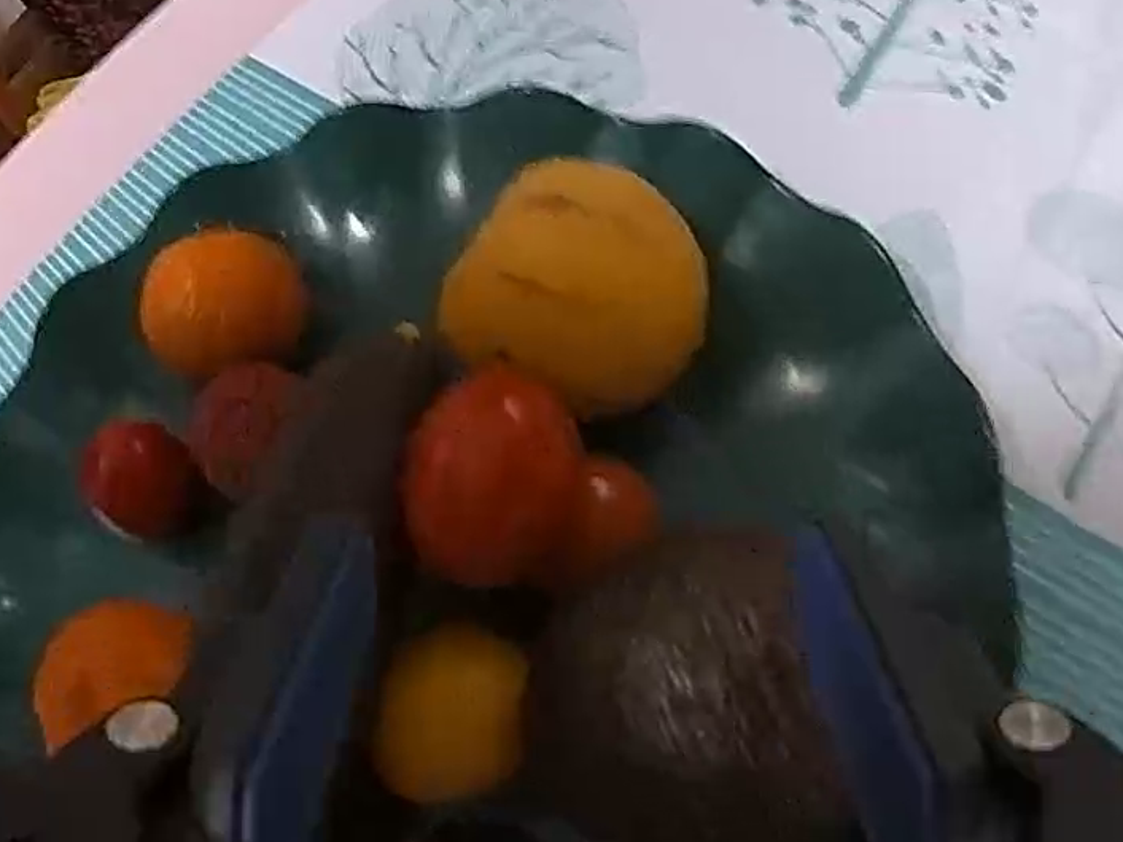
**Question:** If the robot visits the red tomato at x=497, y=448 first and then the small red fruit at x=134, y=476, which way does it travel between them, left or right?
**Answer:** Left

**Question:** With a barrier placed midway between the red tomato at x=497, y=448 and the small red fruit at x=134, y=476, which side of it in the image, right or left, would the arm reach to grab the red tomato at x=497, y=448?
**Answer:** Right

